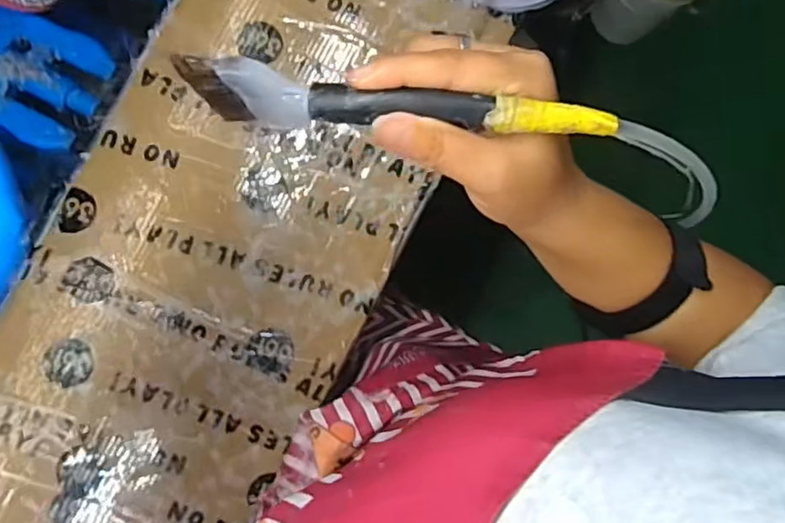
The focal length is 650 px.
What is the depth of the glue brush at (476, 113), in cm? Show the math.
Opposite edges: (178, 72), (618, 134)
True size parallel to the image plane ≈ 18.1 cm
Apparent size = √((618 - 178)² + (134 - 72)²) = 444 px
Depth = focal length · true size / apparent size = 650 · 18.1 / 444 = 26.5 cm
